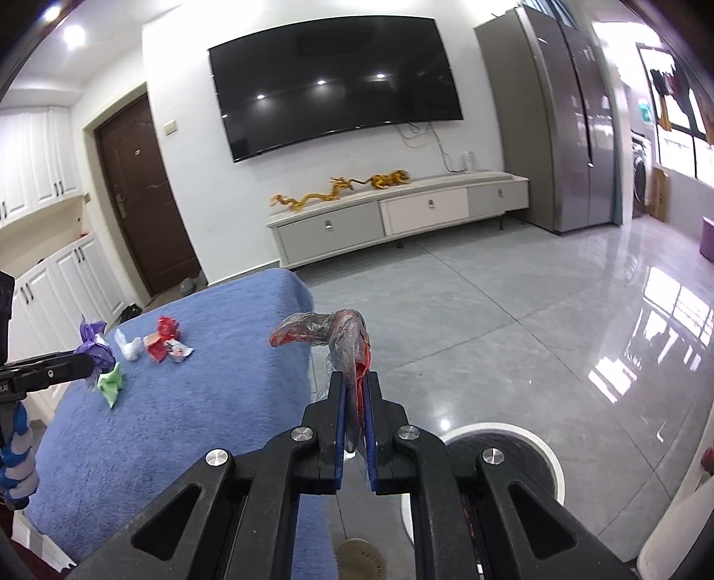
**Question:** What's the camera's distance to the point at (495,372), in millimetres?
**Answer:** Approximately 766 millimetres

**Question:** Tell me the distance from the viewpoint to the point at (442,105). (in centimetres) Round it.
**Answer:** Approximately 139 centimetres

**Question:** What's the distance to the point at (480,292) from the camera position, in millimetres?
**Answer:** Approximately 1151 millimetres

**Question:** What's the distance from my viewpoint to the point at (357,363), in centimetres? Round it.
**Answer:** Approximately 11 centimetres

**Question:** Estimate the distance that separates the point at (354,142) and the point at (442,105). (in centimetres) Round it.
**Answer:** Approximately 67 centimetres

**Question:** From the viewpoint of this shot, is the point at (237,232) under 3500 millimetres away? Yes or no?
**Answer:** Yes

